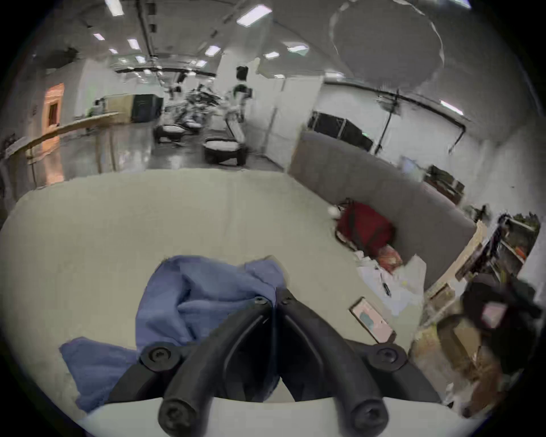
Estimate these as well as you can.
the spot at column 229, row 104 depth estimate: 5.7 ft.
depth of the spot at column 242, row 248: 1.4 ft.
Distance (the spot at column 233, row 135, the spot at column 206, row 148): 1.5 ft.
distance from camera to the spot at column 233, row 135: 7.2 ft.
depth to the spot at column 219, row 158: 7.0 ft.
the spot at column 207, row 146 z distance from camera: 6.7 ft.
